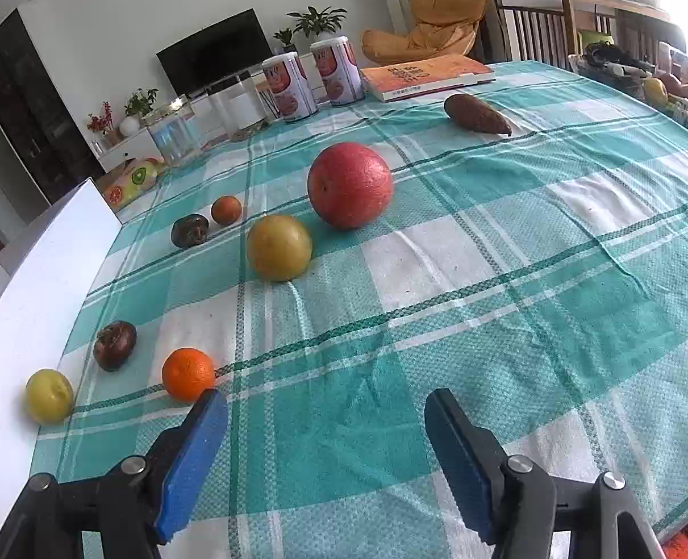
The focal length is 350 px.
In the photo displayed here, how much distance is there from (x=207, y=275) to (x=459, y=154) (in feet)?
0.87

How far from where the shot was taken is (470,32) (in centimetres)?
147.1

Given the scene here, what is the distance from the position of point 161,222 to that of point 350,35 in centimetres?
271.5

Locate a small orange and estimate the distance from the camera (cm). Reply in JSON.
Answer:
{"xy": [188, 373], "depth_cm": 18.4}

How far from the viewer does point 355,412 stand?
16.6 cm

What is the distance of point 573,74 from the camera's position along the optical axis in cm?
46.4

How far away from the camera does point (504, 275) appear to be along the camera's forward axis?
203mm

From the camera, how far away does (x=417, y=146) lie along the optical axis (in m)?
0.35

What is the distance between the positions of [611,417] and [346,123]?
0.47 m

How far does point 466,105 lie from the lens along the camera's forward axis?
1.120 feet

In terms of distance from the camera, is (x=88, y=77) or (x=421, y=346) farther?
(x=88, y=77)

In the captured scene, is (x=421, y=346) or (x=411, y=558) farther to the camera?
(x=421, y=346)

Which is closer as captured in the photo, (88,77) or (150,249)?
(150,249)

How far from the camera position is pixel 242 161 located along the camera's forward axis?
0.47 metres

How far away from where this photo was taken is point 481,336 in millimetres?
179

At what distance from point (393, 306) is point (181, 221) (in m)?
0.23

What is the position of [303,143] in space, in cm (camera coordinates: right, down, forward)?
(-5.4, -18.8, 45.4)

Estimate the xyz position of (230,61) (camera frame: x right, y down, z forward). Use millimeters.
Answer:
(-871, -1774, 2308)
